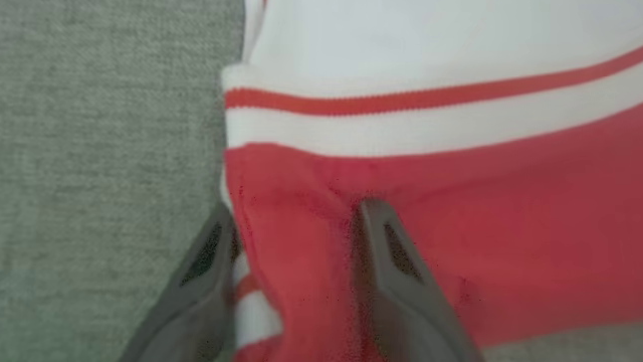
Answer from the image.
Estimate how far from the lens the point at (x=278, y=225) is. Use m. 0.106m
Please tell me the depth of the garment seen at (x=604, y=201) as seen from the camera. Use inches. 5.1in
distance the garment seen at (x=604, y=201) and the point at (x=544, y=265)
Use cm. 2.7cm
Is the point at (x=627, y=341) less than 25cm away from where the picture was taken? yep
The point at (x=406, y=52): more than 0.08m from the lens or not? yep
